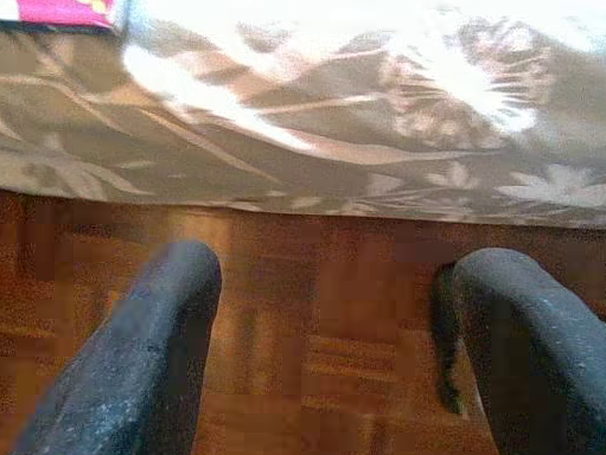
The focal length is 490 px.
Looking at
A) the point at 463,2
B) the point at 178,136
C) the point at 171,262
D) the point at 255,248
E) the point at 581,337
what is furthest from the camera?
the point at 255,248

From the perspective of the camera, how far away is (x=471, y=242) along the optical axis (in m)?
0.666

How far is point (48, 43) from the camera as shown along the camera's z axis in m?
0.249

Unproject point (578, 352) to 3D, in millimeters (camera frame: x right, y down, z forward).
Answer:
(37, 17, 64)

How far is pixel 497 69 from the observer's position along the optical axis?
23.2 cm

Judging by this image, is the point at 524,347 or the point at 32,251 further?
the point at 32,251

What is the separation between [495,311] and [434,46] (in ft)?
0.594

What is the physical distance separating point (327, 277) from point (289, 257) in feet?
0.204

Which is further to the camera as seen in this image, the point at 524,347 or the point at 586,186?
the point at 586,186

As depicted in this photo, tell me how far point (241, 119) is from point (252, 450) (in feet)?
1.990

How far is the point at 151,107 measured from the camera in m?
0.260

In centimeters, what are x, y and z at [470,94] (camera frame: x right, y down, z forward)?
(8.3, -6.6, 23.9)

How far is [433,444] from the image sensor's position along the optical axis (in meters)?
0.685

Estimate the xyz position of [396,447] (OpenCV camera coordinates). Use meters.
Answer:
(0.137, 0.324, 0.690)

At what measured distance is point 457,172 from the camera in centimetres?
27.8

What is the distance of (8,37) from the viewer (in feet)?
0.821

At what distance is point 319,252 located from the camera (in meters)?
0.687

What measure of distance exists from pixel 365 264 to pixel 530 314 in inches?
24.03

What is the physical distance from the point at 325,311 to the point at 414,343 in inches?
5.34

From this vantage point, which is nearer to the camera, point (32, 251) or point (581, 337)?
point (581, 337)

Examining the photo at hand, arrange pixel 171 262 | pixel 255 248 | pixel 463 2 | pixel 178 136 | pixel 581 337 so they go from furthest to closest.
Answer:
pixel 255 248, pixel 178 136, pixel 463 2, pixel 171 262, pixel 581 337

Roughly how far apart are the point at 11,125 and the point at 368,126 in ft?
0.681

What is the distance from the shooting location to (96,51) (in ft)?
0.816
